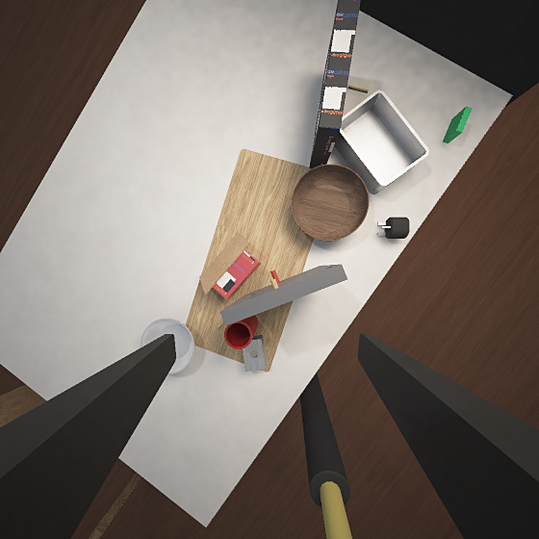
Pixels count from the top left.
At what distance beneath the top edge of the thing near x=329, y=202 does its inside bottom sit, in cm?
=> 4
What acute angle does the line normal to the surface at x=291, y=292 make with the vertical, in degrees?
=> 0
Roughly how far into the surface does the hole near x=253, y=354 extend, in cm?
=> 1
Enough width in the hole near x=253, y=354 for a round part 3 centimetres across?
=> No.
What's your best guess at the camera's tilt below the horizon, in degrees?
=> 85
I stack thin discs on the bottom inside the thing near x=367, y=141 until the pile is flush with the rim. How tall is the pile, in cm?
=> 4
